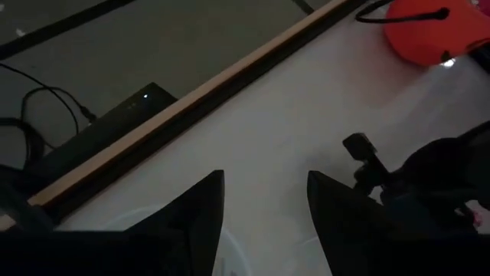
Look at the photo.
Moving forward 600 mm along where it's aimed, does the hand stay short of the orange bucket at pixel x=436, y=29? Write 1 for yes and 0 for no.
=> 0
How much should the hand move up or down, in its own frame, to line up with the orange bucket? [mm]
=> up: 87 mm
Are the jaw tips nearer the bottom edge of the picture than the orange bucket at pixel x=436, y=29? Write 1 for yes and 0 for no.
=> 1
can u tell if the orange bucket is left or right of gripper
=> right
